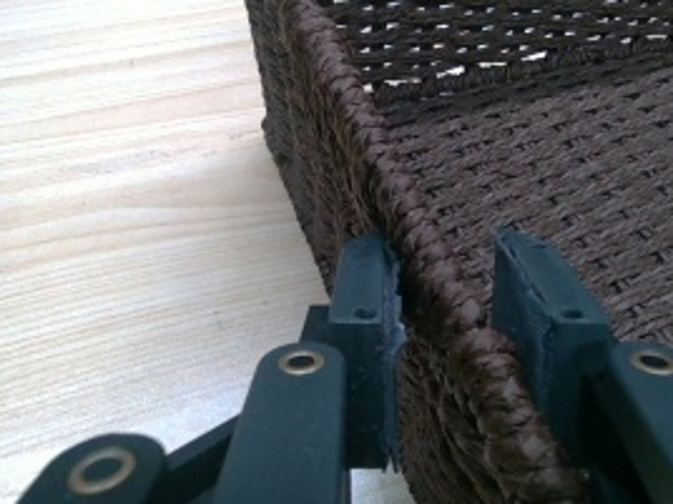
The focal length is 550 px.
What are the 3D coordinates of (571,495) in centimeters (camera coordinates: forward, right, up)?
(6.2, 2.8, -2.9)

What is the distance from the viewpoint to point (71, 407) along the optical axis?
199 mm

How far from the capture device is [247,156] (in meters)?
0.261

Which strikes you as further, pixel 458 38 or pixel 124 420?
pixel 458 38

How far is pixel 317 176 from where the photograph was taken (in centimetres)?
16.7

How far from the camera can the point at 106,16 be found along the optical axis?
0.324 metres

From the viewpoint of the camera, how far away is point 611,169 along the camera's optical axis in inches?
9.00

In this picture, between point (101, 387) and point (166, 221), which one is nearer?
point (101, 387)

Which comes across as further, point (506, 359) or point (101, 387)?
point (101, 387)

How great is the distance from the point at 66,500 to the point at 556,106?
0.833ft

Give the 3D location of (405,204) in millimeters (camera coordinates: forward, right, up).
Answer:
(92, 12, 8)

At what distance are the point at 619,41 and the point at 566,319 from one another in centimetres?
25.2

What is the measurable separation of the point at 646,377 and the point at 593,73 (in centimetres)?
24.6

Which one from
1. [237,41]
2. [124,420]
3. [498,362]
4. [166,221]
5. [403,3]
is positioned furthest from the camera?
[237,41]

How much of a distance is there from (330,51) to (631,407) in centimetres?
9.2

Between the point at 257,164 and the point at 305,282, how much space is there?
6.8 centimetres

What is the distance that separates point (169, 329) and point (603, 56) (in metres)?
0.246

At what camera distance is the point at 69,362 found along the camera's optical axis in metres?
0.208

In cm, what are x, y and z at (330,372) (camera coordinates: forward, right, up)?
(6.7, -0.1, -1.5)

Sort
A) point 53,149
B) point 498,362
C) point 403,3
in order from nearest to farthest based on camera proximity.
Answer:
1. point 498,362
2. point 403,3
3. point 53,149

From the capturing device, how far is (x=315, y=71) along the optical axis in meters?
0.119

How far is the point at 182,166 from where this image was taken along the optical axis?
259 millimetres

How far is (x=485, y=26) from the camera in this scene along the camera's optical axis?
0.776ft
